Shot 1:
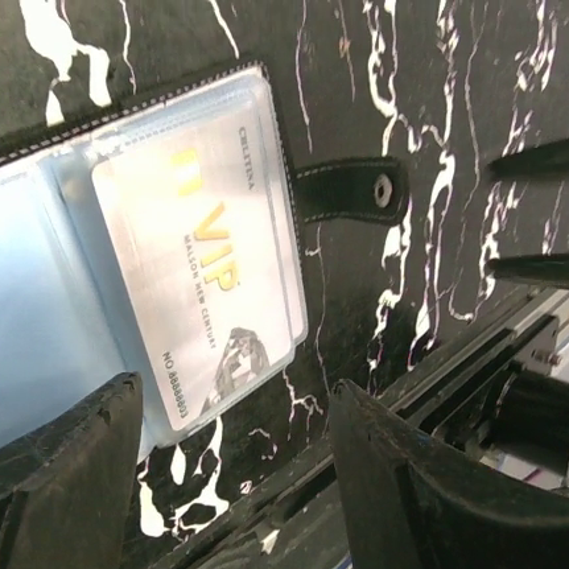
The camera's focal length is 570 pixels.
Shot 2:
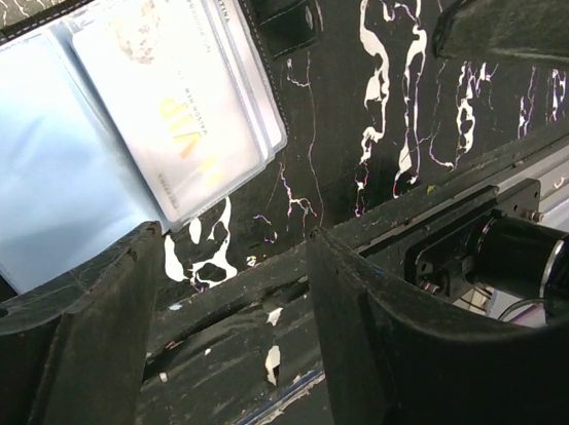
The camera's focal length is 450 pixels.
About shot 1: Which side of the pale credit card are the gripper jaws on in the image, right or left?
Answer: right
